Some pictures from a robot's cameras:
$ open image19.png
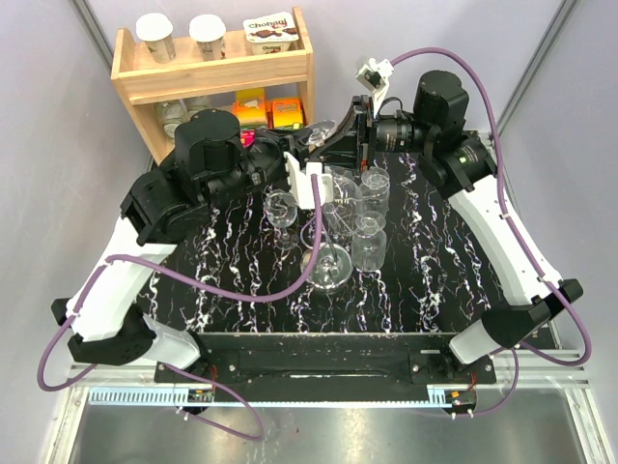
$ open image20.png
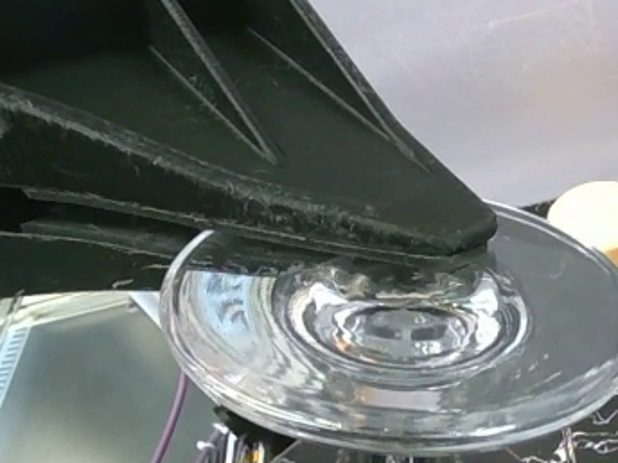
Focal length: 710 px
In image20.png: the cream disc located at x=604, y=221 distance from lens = 70.5cm
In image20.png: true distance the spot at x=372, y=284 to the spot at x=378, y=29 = 66.1cm
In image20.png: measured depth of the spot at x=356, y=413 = 8.1cm
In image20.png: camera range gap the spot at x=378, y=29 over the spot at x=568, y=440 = 13.6cm
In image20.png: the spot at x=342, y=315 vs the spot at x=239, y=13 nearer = The spot at x=342, y=315
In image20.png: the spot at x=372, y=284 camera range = 11.1cm
